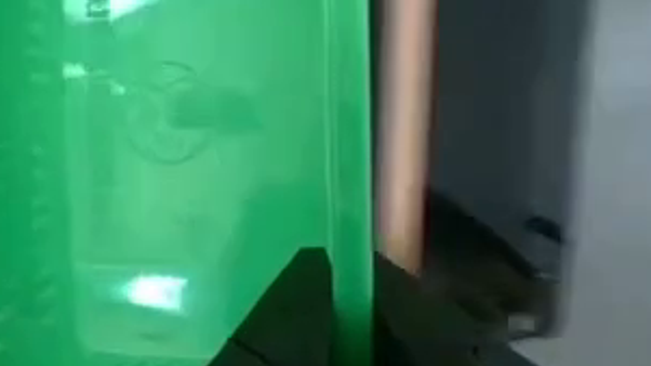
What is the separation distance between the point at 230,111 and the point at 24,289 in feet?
0.219

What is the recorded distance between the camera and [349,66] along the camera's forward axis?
86mm

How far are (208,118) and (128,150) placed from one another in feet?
0.068

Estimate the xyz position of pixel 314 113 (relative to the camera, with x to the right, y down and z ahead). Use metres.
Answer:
(-0.003, -0.015, 0.154)

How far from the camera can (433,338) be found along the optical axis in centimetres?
7.8

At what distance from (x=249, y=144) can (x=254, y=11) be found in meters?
0.029

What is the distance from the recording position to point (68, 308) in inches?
6.44

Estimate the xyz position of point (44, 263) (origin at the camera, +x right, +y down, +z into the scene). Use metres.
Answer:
(-0.068, 0.019, 0.163)

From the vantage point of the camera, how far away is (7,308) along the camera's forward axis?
6.51 inches

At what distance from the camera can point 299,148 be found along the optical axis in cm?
15.5

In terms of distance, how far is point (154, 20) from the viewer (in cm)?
15.7

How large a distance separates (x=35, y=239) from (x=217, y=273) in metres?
0.046

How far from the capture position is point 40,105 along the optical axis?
0.161m

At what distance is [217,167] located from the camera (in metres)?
0.157

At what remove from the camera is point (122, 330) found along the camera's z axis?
163 mm

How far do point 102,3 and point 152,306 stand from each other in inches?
2.81

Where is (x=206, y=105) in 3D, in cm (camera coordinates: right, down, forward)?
(-2.7, -1.8, 15.7)

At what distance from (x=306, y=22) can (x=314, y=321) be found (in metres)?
0.088
